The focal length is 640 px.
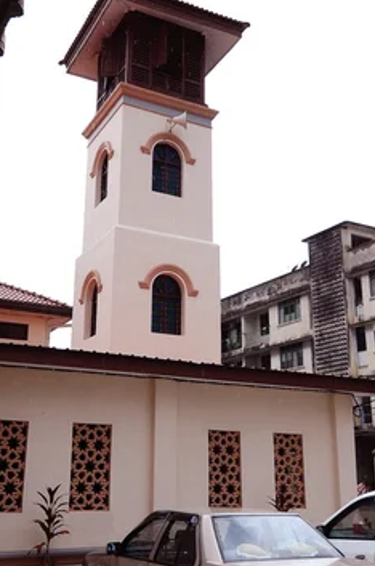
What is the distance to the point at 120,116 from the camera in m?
17.1

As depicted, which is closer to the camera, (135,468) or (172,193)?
(135,468)

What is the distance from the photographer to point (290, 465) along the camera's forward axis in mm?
11647

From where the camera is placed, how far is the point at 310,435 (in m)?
11.9

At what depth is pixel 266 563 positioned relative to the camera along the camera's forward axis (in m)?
5.39

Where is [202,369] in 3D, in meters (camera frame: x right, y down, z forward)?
(0.25, 1.43, 10.59)

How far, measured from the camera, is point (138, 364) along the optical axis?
10.1m

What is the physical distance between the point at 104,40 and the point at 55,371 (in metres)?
12.4

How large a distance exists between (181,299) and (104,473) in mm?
7331

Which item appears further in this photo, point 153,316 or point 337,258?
point 337,258

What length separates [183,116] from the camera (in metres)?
17.6

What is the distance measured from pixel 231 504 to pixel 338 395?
296 cm

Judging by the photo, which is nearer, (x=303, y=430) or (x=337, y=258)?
(x=303, y=430)

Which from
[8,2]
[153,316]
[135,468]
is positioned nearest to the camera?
[8,2]

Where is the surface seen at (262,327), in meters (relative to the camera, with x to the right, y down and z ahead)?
(4.86, 2.93, 41.98)

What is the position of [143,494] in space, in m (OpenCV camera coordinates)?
(-0.71, 3.38, 10.26)

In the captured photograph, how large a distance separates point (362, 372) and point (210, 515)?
29957mm

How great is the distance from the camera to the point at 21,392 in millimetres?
9658

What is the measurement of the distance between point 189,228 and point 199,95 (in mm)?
4183

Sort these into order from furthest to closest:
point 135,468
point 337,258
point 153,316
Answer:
point 337,258 > point 153,316 > point 135,468

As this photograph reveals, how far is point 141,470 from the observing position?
10345 mm

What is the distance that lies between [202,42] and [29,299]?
29.4 ft

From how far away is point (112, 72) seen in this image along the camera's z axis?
18.5 metres
